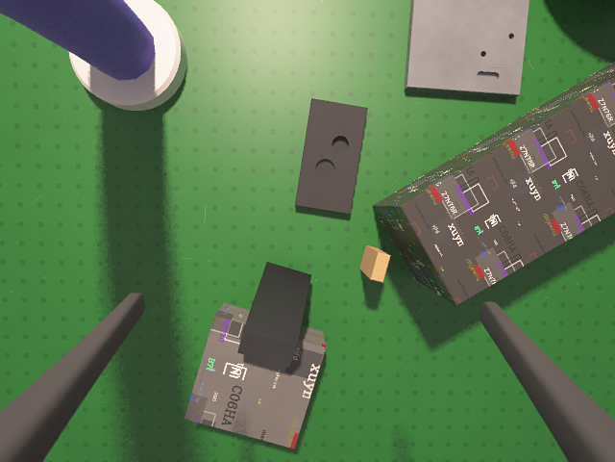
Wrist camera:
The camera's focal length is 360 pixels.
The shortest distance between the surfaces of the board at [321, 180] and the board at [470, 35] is 3.8 cm.
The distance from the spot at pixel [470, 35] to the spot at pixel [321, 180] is 17.6 cm.
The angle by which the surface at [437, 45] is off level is 0°.
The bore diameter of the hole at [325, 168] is 1.7 cm.
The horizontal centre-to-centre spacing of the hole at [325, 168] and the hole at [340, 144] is 2.5 cm.
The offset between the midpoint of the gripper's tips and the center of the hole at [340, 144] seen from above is 9.0 cm.
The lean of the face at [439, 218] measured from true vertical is 90°.
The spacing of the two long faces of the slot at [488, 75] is 0.6 cm.
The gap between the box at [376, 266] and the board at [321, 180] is 3.2 cm.
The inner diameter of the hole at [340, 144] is 1.4 cm.
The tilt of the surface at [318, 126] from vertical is 90°.
